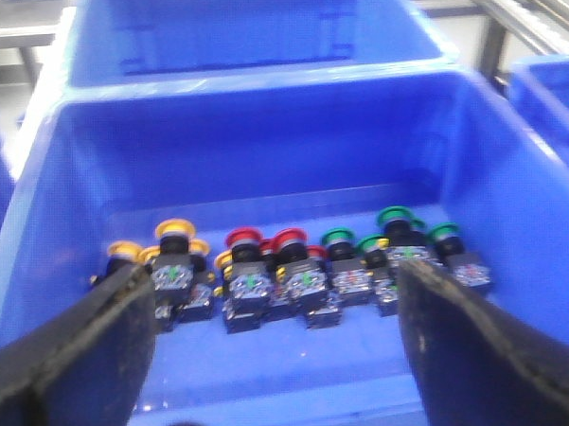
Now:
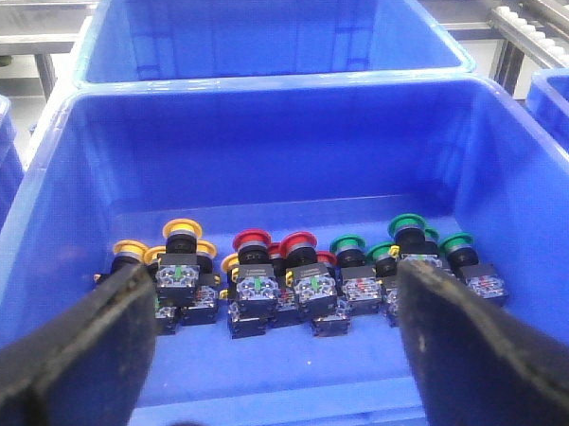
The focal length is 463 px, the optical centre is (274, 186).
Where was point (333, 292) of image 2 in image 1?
[325, 287]
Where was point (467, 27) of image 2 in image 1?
[451, 5]
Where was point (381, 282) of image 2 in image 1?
[371, 274]
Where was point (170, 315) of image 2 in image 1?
[167, 314]
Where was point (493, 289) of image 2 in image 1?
[479, 277]
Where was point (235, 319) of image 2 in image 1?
[229, 316]
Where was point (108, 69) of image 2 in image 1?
[92, 68]
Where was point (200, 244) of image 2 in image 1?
[193, 243]
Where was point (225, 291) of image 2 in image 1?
[220, 288]
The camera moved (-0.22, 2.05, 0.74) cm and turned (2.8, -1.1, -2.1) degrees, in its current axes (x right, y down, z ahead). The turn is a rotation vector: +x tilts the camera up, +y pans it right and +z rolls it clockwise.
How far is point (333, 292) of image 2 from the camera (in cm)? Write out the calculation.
Same point in image 1: (325, 287)
Lens distortion: small
With the camera's turn undone = (325, 287) rotated by (-2.8, 1.1, 2.1) degrees = (330, 313)
Shift in y = 313 - 292 = 21 px
Pixels from centre = 313 - 186 = 127 px
Depth = (focal length · move down - pixels from centre · move ahead) / shift = (463 · 2.05 - 127 · 0.74) / 21 = (949.15 - 93.98) / 21 = 855.17 / 21 = 40.7 cm
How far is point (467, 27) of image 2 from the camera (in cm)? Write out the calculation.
Same point in image 1: (451, 5)
Lens distortion: small
With the camera's turn undone = (451, 5) rotated by (-2.8, 1.1, 2.1) degrees = (464, 36)
Shift in y = 36 - 27 = 9 px, too small to triangulate
Depth by eye ≈ 115.3 cm
